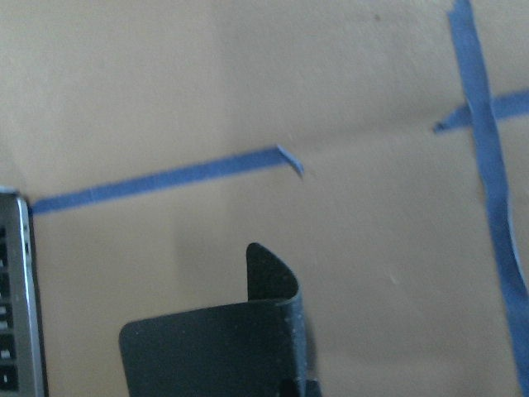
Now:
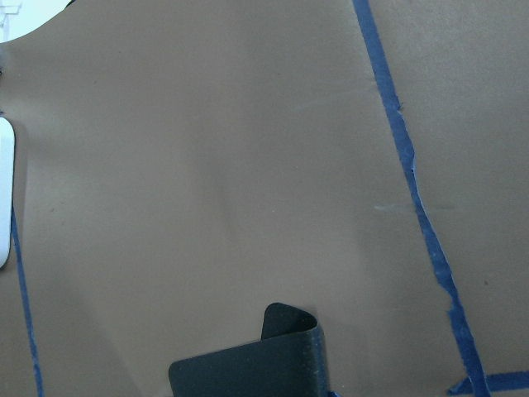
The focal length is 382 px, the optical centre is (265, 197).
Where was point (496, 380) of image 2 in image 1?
[508, 107]
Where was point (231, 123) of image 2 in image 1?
out of view
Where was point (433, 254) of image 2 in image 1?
out of view
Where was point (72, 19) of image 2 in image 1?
out of view
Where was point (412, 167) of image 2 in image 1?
out of view
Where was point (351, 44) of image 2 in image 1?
out of view
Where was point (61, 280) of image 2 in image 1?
out of view
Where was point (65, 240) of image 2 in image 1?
out of view
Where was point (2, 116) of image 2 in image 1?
out of view
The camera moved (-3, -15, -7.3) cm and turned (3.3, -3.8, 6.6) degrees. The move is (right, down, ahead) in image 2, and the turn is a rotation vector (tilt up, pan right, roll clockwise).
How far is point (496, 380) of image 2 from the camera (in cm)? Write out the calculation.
Same point in image 1: (508, 107)
Lens distortion: small
Without the rotation = (508, 107) rotated by (-3.3, 3.8, -6.6) degrees = (530, 97)
Disparity in y = 97 - 380 = -283 px
Pixels from centre = 97 - 197 = -100 px
Depth = (focal length * move down - pixels from centre * move ahead) / disparity = (382 * (-15) - (-100) * (-7.3)) / (-283) = (-5730 - 730) / (-283) = -6460 / (-283) = 22.8 cm
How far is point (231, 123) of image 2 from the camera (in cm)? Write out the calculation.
Same point in image 1: out of view, so can't triangulate
Depth ≈ 31.0 cm
